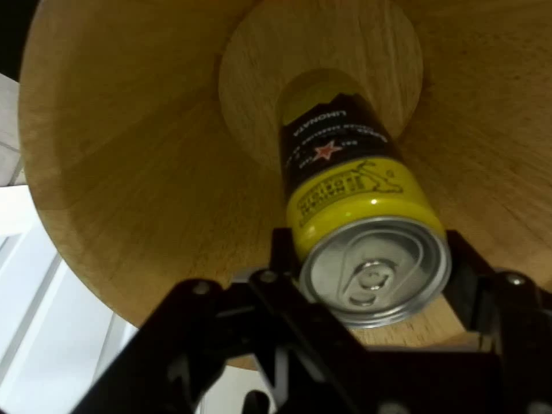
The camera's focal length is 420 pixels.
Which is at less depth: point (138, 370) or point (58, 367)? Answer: point (138, 370)
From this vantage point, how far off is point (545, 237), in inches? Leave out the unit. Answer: 10.5
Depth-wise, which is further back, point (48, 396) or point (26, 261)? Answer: point (26, 261)
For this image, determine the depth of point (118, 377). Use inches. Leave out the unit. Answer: 3.3
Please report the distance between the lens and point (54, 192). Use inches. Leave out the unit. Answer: 7.5
